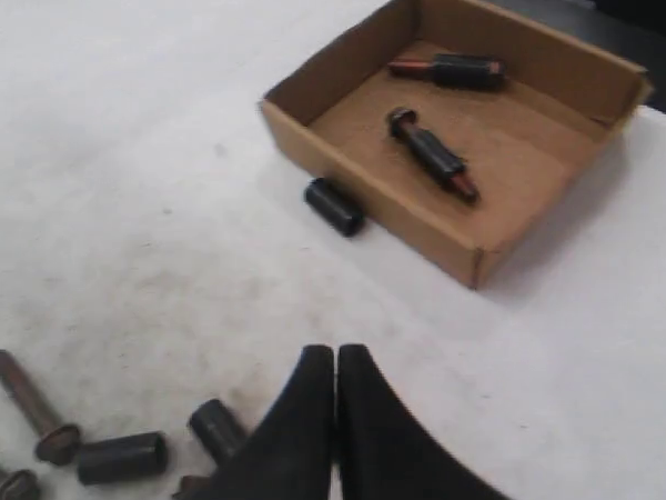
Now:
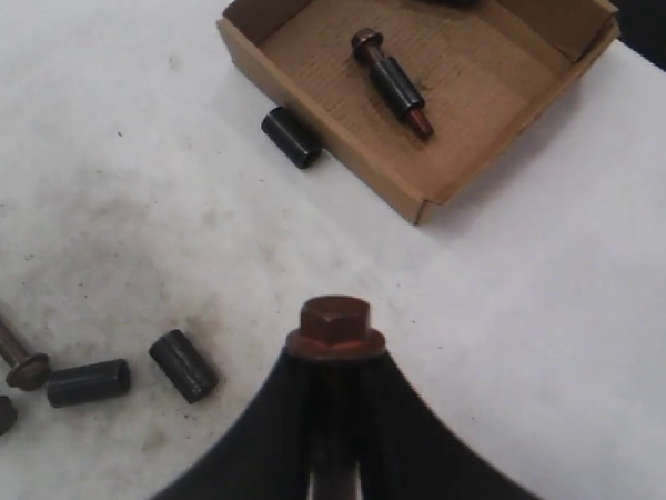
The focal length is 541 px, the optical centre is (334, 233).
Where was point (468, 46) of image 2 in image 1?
[502, 121]
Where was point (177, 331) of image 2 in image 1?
[217, 401]
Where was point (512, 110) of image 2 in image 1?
[553, 175]
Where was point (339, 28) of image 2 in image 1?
[376, 113]
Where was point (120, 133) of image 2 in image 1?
[167, 211]
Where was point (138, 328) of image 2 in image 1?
[176, 400]
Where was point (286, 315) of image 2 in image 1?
hidden
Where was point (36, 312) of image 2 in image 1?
[72, 386]
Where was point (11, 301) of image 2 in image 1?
[48, 375]
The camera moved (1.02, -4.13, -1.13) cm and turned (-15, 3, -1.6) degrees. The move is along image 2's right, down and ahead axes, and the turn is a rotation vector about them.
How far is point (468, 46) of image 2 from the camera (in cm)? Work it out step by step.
Match in image 1: (502, 121)
Lens distortion: small
Corrected for the turn = (502, 121) rotated by (15, -3, 1.6) degrees = (491, -31)
Parallax in y = -31 - 46 = -77 px
Pixels from centre = -31 - 233 = -264 px
Depth = (focal length * move down - pixels from centre * move ahead) / parallax = (541 * (-4.13) - (-264) * (-1.13)) / (-77) = (-2234.33 - 298.32) / (-77) = -2532.65 / (-77) = 32.9 cm
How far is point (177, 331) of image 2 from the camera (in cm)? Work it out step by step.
Match in image 1: (217, 401)
Lens distortion: small
Corrected for the turn = (217, 401) rotated by (15, -3, 1.6) degrees = (190, 252)
Parallax in y = 252 - 331 = -79 px
Pixels from centre = 252 - 233 = 19 px
Depth = (focal length * move down - pixels from centre * move ahead) / parallax = (541 * (-4.13) - 19 * (-1.13)) / (-79) = (-2234.33 - (-21.47)) / (-79) = -2212.86 / (-79) = 28.0 cm
